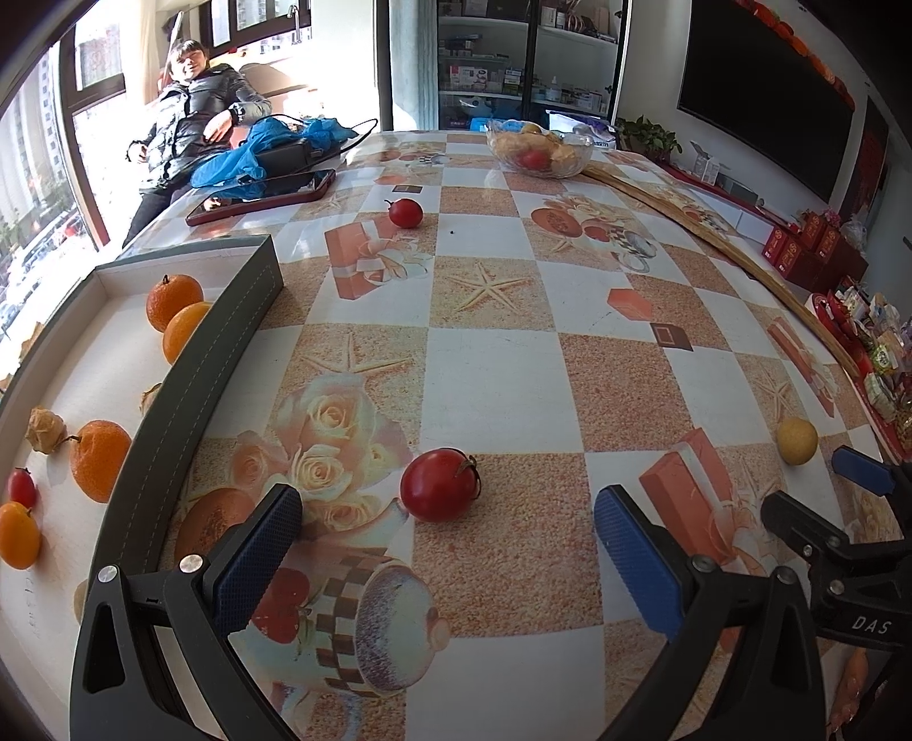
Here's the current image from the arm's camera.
How far should the small red fruit at x=438, y=487 move left/right, up/down and forward/back, in the camera's frame, to reach where the phone at x=302, y=186 is?
[1] right by 14.0 centimetres / down by 22.8 centimetres / forward by 18.3 centimetres [2] left by 14.0 centimetres / down by 22.8 centimetres / forward by 18.3 centimetres [3] left by 14.0 centimetres / up by 22.8 centimetres / forward by 18.3 centimetres [4] right by 14.0 centimetres / up by 22.8 centimetres / forward by 18.3 centimetres
3
Is the width of the small red fruit at x=438, y=487 shorter than 1.1 centimetres?
[1] No [2] Yes
1
